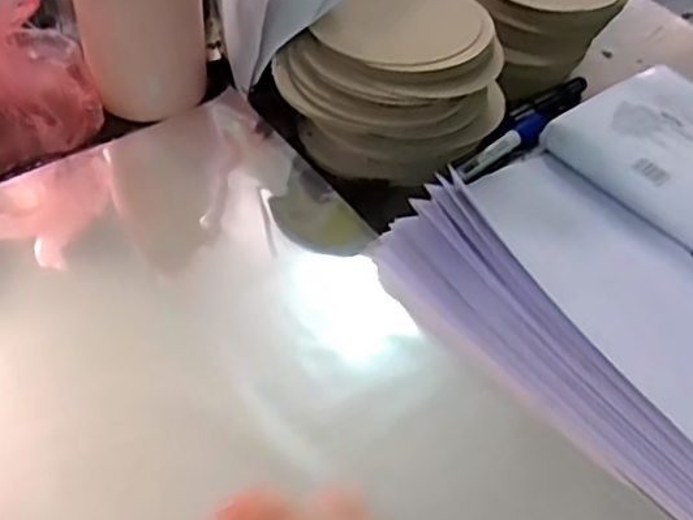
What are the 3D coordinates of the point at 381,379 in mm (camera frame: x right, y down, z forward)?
(23, 80, 504)

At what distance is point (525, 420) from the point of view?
48.3 centimetres

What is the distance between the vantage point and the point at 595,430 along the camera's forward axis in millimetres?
462

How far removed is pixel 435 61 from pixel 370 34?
58mm

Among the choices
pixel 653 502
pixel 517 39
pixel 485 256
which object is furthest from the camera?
pixel 517 39

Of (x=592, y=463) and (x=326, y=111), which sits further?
(x=326, y=111)

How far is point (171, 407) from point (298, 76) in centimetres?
26.1

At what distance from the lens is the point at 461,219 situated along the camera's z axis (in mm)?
514

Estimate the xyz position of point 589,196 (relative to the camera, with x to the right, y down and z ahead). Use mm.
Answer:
(195, -51, 608)

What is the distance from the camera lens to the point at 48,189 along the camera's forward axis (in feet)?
1.992

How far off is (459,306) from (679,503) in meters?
0.175

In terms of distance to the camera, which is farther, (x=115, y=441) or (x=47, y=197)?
(x=47, y=197)

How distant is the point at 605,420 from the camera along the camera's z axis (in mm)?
459

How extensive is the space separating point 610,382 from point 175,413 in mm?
269

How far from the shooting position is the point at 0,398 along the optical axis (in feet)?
1.501

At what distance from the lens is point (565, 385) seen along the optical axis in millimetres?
471

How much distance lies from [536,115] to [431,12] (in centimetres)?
14.1

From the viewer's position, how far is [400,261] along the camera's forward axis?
0.532m

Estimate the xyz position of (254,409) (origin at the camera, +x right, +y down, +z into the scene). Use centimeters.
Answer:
(-6.0, 9.7, 48.7)

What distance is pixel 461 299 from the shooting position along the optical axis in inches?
19.82

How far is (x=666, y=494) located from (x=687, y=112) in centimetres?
35.6

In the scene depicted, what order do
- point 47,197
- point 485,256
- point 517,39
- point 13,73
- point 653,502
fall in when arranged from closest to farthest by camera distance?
point 653,502 → point 485,256 → point 13,73 → point 47,197 → point 517,39

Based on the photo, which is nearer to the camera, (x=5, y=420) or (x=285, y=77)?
(x=5, y=420)
